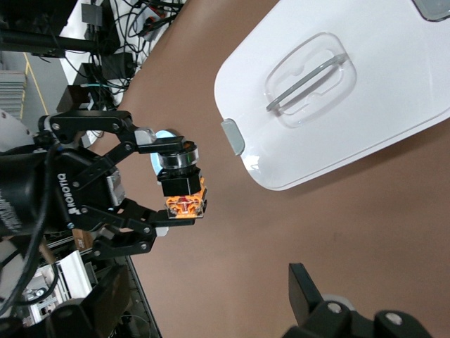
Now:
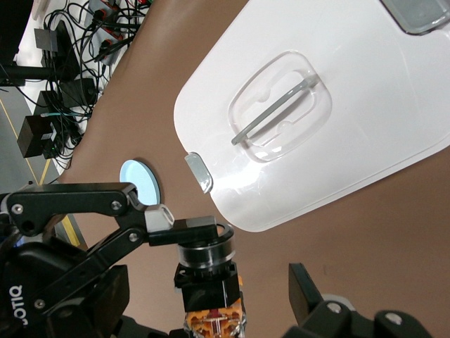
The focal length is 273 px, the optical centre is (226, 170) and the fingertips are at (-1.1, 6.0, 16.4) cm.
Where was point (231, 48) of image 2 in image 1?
[273, 28]
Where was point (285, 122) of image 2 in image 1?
[314, 93]
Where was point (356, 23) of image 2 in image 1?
[384, 10]
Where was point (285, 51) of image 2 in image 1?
[320, 32]
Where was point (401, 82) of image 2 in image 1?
[418, 61]
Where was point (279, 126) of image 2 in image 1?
[309, 97]
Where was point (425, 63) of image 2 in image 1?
[438, 46]
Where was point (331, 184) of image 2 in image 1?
[348, 147]
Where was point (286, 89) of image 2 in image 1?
[318, 63]
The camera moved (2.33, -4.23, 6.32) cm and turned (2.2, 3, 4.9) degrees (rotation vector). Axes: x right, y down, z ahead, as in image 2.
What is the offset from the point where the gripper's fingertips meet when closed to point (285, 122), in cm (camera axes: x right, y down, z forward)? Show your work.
Match in image 1: (314, 93)
Lens distortion: small
Corrected for the turn = (314, 93) rotated by (-2.2, -3, -4.9) degrees = (291, 99)
Parallax in y = 99 - 122 = -23 px
Pixels from centre = 99 - 170 = -71 px
Depth = (focal length × move down - pixels from centre × move ahead) / parallax = (273 × (-4.23) - (-71) × 6.32) / (-23) = (-1154.79 - (-448.72)) / (-23) = -706.07 / (-23) = 30.7 cm
Right of the camera = (x - centre x) × depth / focal length = (285 - 226) × 30.7 / 273 = 6.6 cm
Down from the camera = (y - centre y) × depth / focal length = (122 - 170) × 30.7 / 273 = -5.4 cm
Offset = (right, down, depth) - fingertips = (6.6, -5.4, 30.7) - (-1.1, 6.0, 16.4) = (7.7, -11.4, 14.3) cm
Would the fingertips close on that exact spot? no
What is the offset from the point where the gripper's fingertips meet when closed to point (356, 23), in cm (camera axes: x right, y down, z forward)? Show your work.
Match in image 1: (384, 10)
Lens distortion: small
Corrected for the turn = (384, 10) rotated by (-2.2, -3, -4.9) degrees = (349, 16)
Parallax in x = 349 - 356 = -7 px, too small to triangulate
Depth by eye ≈ 24.1 cm
Right of the camera ≈ 11.6 cm
Down from the camera ≈ -13.1 cm
Offset = (right, down, depth) - fingertips = (11.6, -13.1, 24.1) - (-1.1, 6.0, 16.4) = (12.7, -19.1, 7.7) cm
Would the fingertips close on that exact spot? no
